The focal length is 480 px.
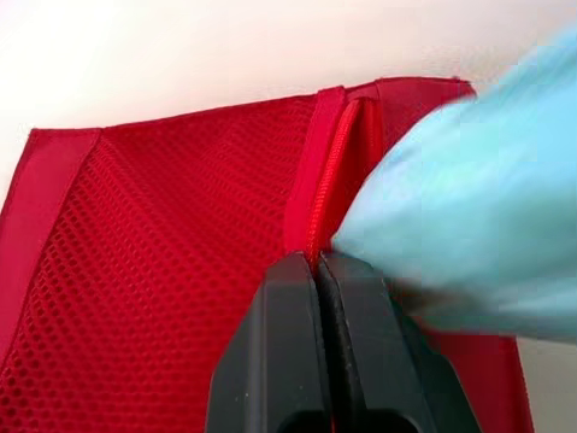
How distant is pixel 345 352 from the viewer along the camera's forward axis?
64 millimetres

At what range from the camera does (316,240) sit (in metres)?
0.095

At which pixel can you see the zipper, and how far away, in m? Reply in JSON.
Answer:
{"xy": [330, 188], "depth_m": 0.105}

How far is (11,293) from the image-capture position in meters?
0.147

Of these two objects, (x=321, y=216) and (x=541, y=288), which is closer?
(x=541, y=288)

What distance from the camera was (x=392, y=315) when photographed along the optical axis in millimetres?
67

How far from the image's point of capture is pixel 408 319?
0.069 metres

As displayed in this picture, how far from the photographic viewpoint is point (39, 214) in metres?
0.164

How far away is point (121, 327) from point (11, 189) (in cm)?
8.8

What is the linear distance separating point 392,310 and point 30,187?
0.156 m

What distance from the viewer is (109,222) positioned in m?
0.149

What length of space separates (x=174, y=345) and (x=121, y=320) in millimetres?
20

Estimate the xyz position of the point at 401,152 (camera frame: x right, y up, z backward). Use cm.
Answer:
(2.2, 1.2, -9.3)

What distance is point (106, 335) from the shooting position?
12.8cm

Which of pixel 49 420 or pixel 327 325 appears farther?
pixel 49 420

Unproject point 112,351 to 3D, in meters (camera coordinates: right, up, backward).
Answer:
(-0.047, -0.036, -0.126)

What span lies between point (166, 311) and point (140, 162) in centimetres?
5.9

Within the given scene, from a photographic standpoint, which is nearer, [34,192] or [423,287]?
[423,287]
